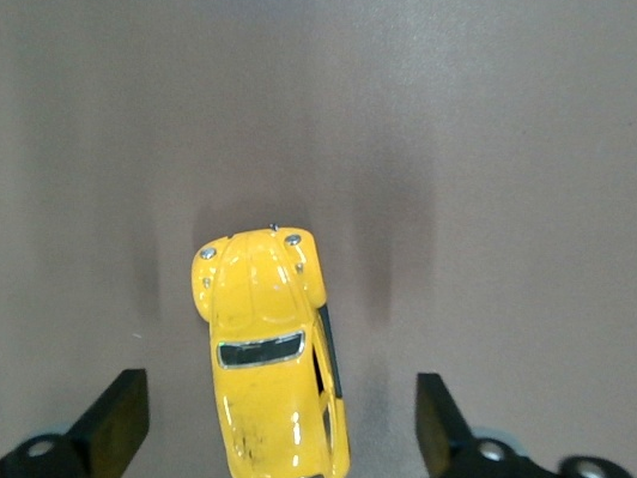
Q: in the gripper's own frame, how should the end effector translate to align with the yellow beetle car?
(a) 0.9 centimeters to the left, 3.8 centimeters down (b) 0.9 centimeters to the left, 3.8 centimeters up

b

